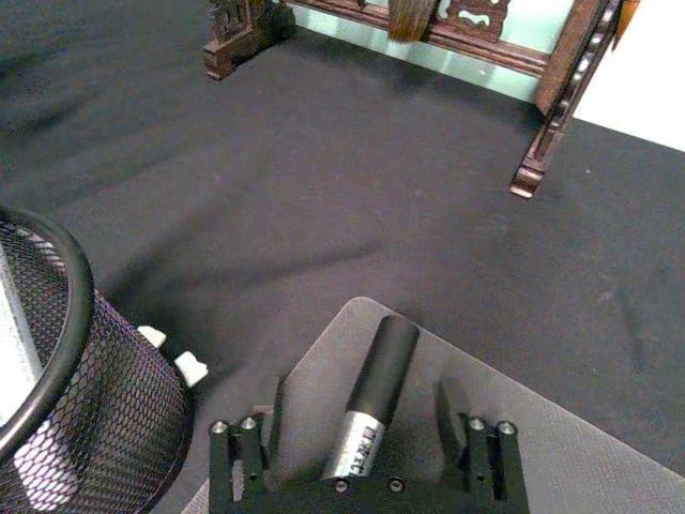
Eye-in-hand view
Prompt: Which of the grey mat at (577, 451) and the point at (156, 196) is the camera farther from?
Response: the point at (156, 196)

